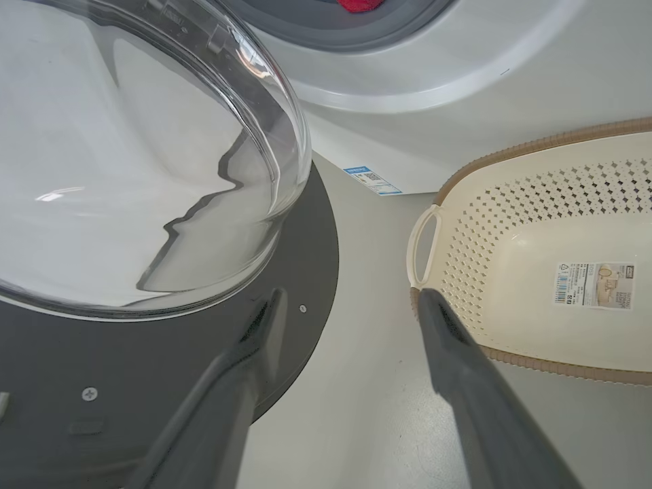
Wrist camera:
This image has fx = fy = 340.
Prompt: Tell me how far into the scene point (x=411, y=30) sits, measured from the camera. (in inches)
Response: It's about 13.2 inches away.

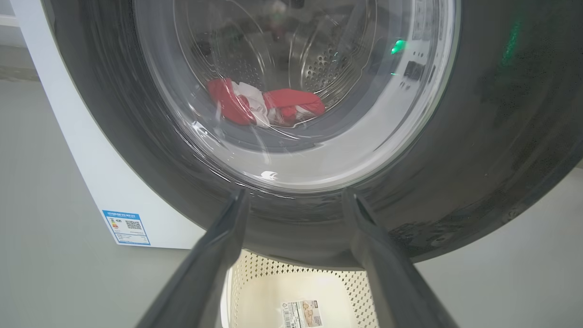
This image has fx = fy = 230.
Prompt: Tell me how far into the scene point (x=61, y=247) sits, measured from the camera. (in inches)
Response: It's about 17.7 inches away.

